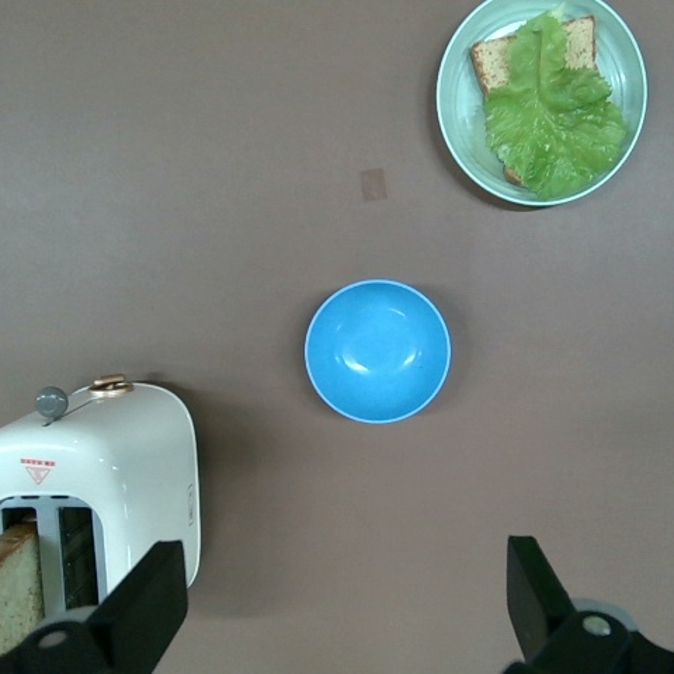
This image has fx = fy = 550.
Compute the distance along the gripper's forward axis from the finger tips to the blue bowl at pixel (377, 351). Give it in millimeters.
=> Approx. 386 mm.
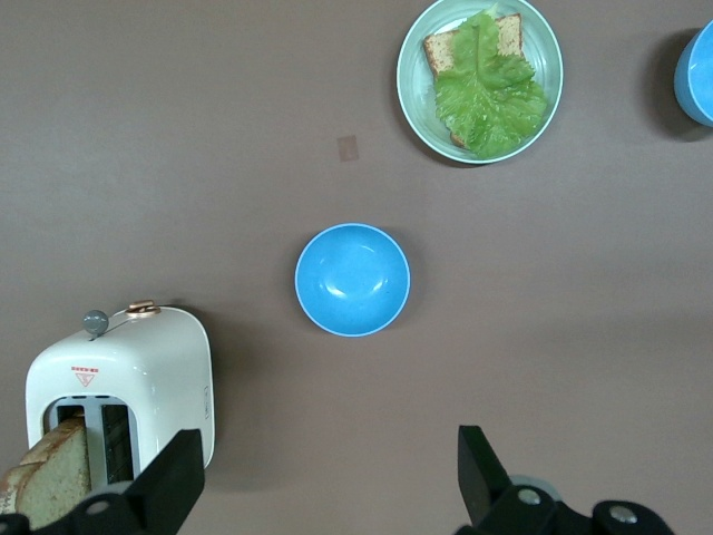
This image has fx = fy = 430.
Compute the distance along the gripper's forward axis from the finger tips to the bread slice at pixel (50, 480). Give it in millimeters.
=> Approx. 204 mm.
